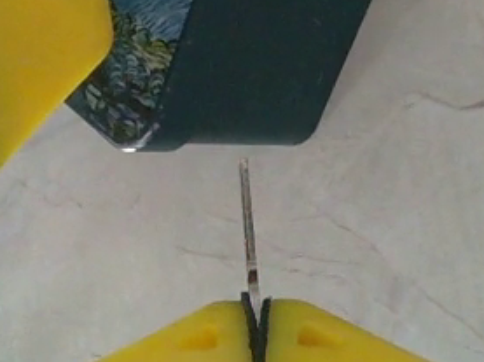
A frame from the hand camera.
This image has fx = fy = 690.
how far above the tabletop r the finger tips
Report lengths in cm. 12.0cm.
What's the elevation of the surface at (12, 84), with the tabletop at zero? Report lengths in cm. 13.4cm.
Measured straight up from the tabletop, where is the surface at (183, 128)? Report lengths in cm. 6.5cm.
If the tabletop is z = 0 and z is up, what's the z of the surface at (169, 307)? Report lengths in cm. 0.0cm.
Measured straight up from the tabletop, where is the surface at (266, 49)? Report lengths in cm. 4.3cm.
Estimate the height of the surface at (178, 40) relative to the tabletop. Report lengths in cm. 7.5cm.
